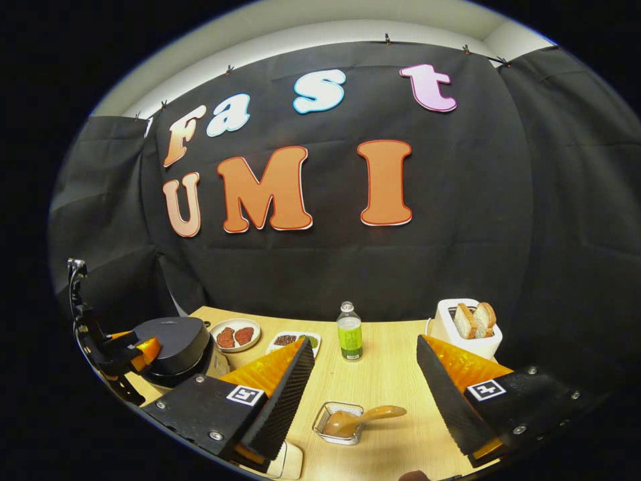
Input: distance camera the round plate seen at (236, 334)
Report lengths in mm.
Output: 648
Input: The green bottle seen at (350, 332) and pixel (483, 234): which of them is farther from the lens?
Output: pixel (483, 234)
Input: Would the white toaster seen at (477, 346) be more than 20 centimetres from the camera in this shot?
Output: Yes
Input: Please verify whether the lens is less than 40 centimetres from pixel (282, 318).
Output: No
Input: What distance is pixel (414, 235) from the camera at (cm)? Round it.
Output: 62
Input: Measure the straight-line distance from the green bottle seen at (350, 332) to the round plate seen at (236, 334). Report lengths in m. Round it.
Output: 0.44
